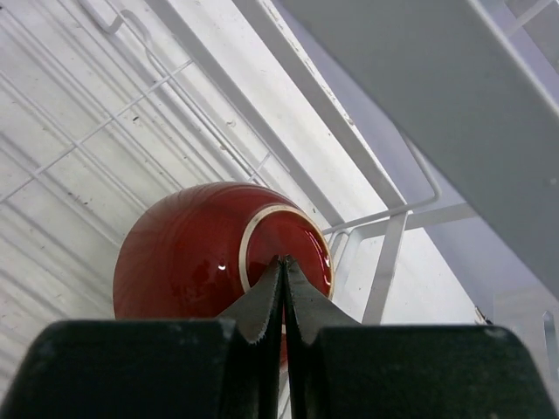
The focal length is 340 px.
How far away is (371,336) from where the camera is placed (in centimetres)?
3.3

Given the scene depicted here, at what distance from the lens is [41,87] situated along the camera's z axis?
201 millimetres

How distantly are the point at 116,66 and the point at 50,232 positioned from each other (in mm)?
125

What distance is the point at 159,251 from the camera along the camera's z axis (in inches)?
5.56

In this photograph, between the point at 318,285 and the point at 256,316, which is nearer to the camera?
the point at 256,316

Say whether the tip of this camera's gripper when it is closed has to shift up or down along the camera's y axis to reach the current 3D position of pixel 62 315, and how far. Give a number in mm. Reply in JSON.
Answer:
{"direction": "down", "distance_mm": 35}

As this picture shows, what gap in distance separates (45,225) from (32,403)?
0.19m

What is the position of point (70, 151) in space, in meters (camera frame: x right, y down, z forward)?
(-0.128, -0.038, 0.202)

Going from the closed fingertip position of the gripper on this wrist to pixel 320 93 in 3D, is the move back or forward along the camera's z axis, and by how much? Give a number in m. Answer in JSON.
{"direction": "forward", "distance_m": 0.065}

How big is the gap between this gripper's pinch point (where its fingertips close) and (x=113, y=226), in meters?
0.12

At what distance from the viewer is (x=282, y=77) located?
0.37 meters

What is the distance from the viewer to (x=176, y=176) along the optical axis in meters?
0.25

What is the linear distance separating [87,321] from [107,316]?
18.7 cm

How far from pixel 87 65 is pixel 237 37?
156mm

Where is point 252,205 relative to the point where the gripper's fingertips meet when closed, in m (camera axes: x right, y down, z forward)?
(-0.014, -0.022, 0.004)

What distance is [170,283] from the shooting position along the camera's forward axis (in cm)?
13.5

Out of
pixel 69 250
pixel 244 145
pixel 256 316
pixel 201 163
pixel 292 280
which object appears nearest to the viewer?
pixel 256 316

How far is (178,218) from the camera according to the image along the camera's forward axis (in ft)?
0.48

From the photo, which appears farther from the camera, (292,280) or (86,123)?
(86,123)

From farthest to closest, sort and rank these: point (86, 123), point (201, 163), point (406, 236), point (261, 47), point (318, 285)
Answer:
point (406, 236), point (261, 47), point (201, 163), point (86, 123), point (318, 285)

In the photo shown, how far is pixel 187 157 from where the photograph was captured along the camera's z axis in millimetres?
259

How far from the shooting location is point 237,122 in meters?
0.30

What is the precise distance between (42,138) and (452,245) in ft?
1.72

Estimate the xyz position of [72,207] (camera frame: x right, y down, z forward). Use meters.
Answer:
(-0.123, -0.004, 0.196)

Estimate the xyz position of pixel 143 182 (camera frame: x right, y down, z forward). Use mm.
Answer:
(-96, -22, 230)

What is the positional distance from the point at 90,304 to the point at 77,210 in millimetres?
54

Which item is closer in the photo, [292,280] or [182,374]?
[182,374]
